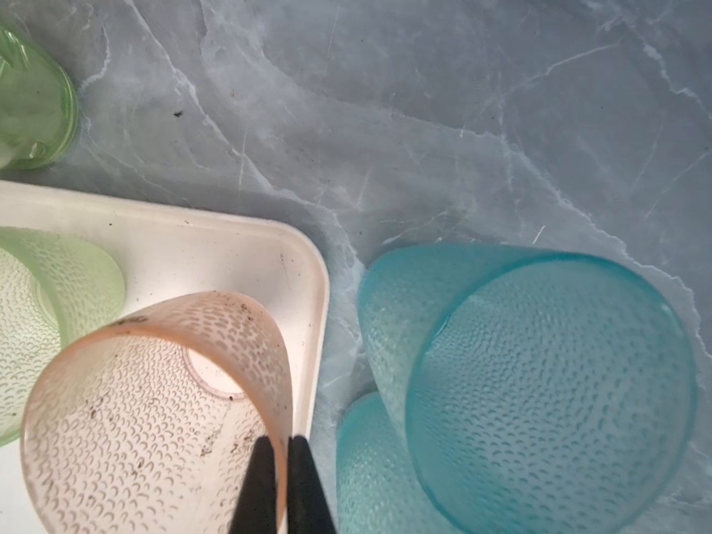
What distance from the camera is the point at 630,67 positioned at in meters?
0.229

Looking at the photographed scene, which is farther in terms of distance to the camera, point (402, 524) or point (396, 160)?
point (396, 160)

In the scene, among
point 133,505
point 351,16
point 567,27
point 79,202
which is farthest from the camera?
point 567,27

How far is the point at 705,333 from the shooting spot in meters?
0.265

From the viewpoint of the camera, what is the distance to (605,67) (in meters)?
0.226

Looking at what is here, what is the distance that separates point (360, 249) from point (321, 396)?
0.275 feet

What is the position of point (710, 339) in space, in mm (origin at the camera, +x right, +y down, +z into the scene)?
(208, 39, 266)

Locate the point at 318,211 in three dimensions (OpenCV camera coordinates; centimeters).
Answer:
(-2.2, -2.9, 20.3)

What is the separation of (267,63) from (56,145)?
0.118 meters

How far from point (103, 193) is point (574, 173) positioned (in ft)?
0.866

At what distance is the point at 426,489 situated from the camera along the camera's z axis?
107 mm

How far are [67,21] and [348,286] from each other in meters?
0.200

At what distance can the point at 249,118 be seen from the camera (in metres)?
0.187

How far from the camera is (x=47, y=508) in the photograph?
0.286 feet

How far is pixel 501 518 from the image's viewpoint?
0.120 metres

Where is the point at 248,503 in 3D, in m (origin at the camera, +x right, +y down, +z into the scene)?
(-0.021, 0.043, 0.071)

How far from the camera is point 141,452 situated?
11.9cm

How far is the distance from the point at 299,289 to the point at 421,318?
10.6 cm

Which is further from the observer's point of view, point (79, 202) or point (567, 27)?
point (567, 27)

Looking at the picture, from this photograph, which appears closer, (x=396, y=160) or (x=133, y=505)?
(x=133, y=505)

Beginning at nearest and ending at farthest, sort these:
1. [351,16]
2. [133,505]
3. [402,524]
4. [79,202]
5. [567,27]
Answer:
1. [133,505]
2. [402,524]
3. [79,202]
4. [351,16]
5. [567,27]

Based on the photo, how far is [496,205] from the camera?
225mm

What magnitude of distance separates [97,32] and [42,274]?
136 mm
